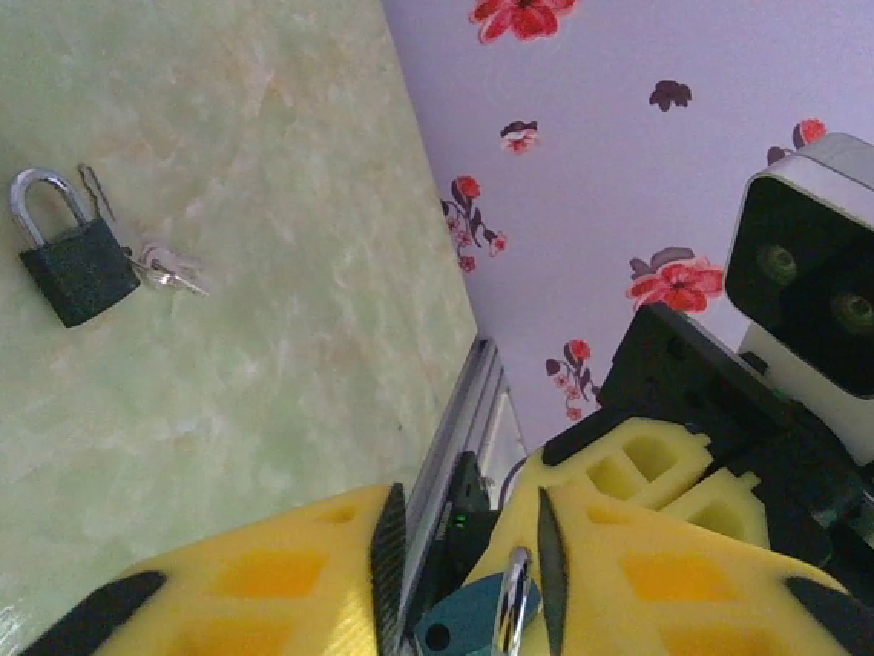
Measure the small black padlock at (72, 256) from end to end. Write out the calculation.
Physical size: about 4.9 cm
Endpoints: (19, 176), (107, 307)
Size in pixels = sqrt((107 - 19)^2 + (307 - 176)^2) = 158 px
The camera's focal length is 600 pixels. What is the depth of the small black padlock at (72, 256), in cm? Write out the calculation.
Distance from the camera = focal length * physical size / size in pixels = 600 * 4.9 / 158 = 18.6 cm
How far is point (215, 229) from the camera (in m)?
0.289
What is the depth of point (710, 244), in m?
0.685
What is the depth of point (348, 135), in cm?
46.2
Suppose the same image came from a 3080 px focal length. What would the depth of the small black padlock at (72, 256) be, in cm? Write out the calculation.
Distance from the camera = focal length * physical size / size in pixels = 3080 * 4.9 / 158 = 95.5 cm
